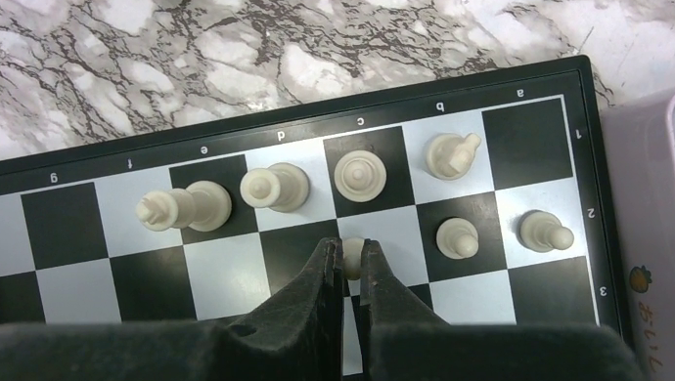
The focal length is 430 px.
1. please estimate depth for the board located at (69, 285)
I need it in m.
The picture puts the board located at (69, 285) at a depth of 0.181 m.
2. Need depth of the surface at (34, 241) from the camera. I need it in m.
In camera coordinates, the surface at (34, 241) has a depth of 0.182 m.
3. How far into the scene is the surface at (521, 353), counting from the camera? I need it in m.
Measured from the camera, the surface at (521, 353) is 0.031 m away.
4. Tell me how far into the scene the surface at (179, 58) sits, measured from the camera. I need it in m.
The surface at (179, 58) lies at roughly 0.192 m from the camera.
5. Which one is closer up, the lilac tray located at (656, 251) or the surface at (121, 279)?
For the lilac tray located at (656, 251) versus the surface at (121, 279), closer to the camera is the lilac tray located at (656, 251).
